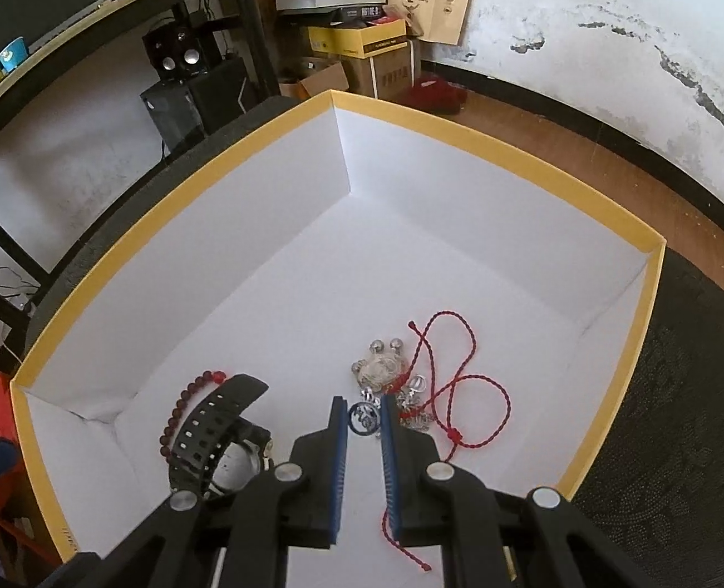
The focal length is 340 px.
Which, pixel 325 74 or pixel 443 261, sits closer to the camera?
pixel 443 261

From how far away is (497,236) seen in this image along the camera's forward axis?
21.7cm

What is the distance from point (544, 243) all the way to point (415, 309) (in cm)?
10.0

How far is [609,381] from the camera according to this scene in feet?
0.348

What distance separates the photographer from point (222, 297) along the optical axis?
258mm

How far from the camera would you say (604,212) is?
141 millimetres

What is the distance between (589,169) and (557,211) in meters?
1.171

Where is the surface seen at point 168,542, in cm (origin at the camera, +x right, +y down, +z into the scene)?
(-4.1, 5.0, 4.8)

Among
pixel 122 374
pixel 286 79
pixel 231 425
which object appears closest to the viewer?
pixel 231 425

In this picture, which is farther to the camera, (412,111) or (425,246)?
(425,246)

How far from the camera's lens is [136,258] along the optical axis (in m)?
0.179

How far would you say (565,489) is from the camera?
0.268 feet

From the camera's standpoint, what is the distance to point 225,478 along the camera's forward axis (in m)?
0.173

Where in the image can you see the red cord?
(452, 381)

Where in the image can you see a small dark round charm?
[363, 413]

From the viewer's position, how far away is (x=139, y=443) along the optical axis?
202 mm

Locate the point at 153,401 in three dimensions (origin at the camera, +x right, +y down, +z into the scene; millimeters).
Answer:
(-163, 80, 220)

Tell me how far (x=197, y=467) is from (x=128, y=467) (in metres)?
0.122

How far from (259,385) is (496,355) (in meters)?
0.151
